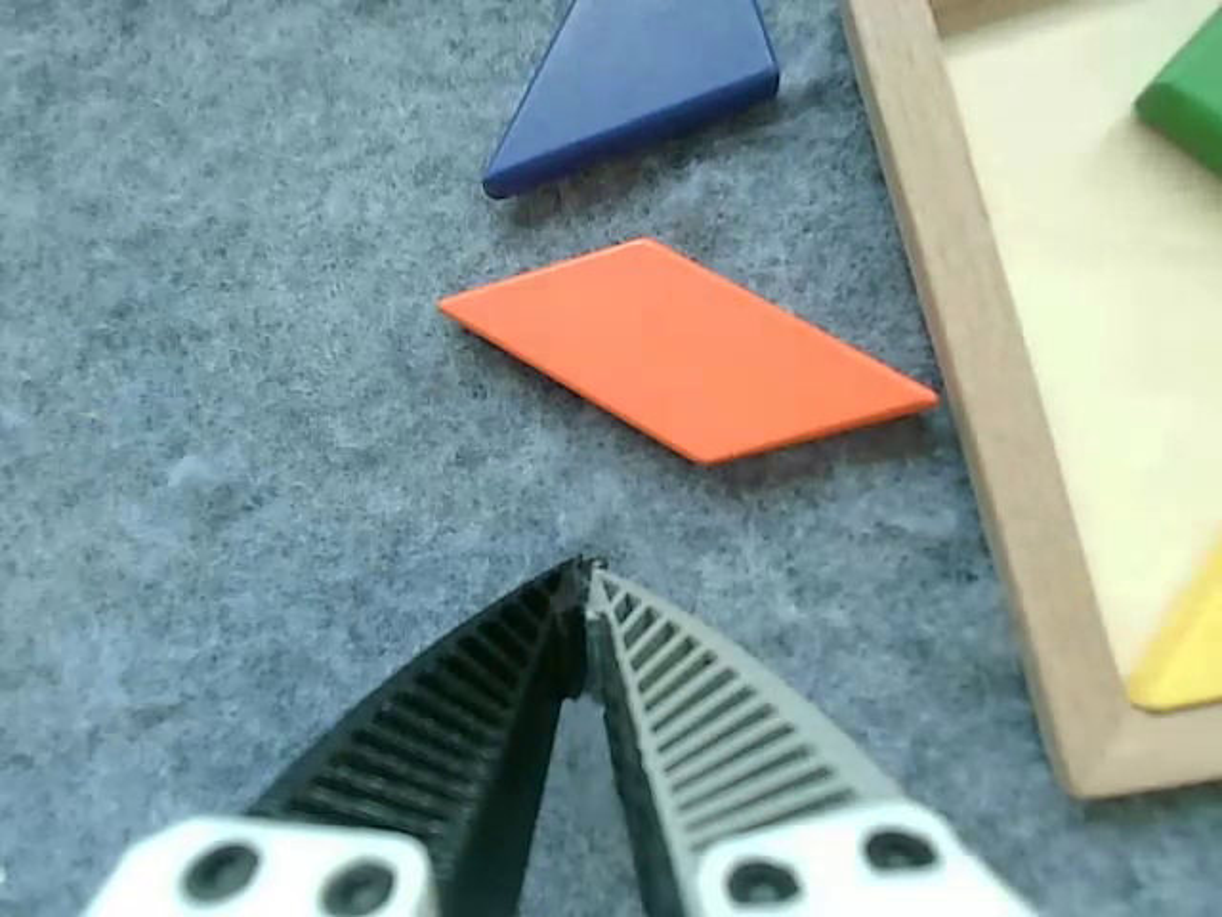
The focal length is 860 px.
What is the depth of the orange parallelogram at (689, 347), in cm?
12.2
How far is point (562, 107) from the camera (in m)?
0.13
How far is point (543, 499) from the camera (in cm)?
13.6
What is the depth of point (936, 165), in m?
0.12
